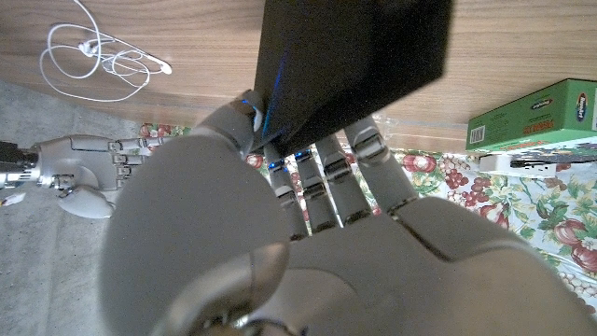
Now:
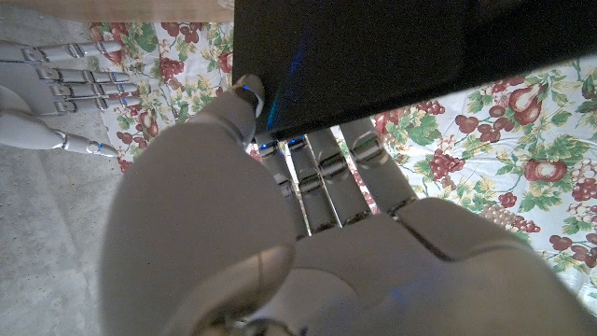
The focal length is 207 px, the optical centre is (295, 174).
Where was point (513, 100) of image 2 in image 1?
[483, 213]
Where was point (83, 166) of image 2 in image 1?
[91, 238]
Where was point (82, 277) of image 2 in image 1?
out of view
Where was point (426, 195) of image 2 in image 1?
hidden
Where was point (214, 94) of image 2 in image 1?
hidden
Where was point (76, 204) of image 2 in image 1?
[68, 278]
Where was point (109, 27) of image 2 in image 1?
[157, 127]
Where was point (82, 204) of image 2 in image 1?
[74, 278]
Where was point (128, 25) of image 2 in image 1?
[172, 127]
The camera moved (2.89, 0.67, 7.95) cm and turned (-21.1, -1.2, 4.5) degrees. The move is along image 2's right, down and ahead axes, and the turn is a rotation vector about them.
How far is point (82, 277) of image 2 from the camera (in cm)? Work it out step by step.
Match in image 1: out of view, so can't triangulate
Depth by eye ≈ 80.8 cm
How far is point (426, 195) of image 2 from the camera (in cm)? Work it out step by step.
Match in image 1: hidden, so can't triangulate
Depth by eye ≈ 62.3 cm
